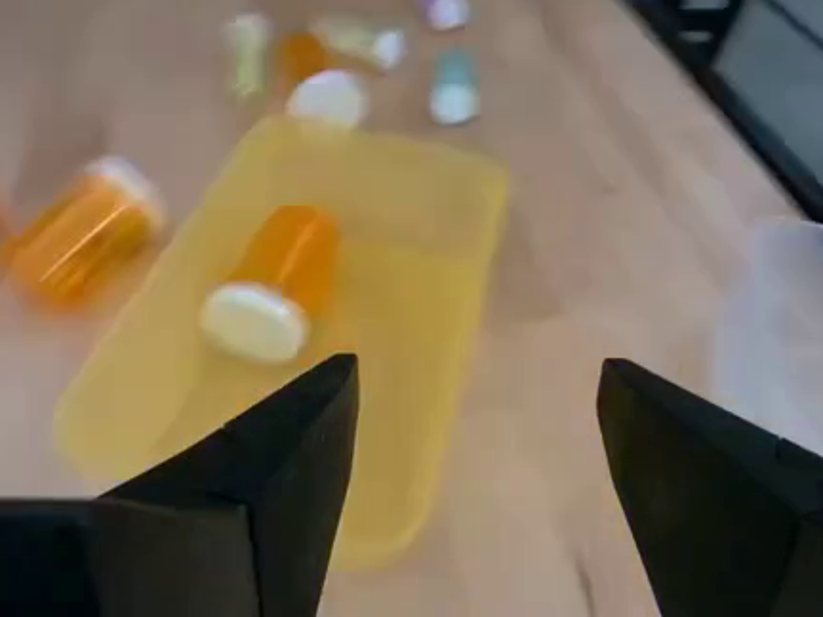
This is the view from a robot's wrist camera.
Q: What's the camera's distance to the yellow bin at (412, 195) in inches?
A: 12.6 inches
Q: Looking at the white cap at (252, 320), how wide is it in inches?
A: 1.8 inches
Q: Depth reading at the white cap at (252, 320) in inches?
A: 10.6 inches
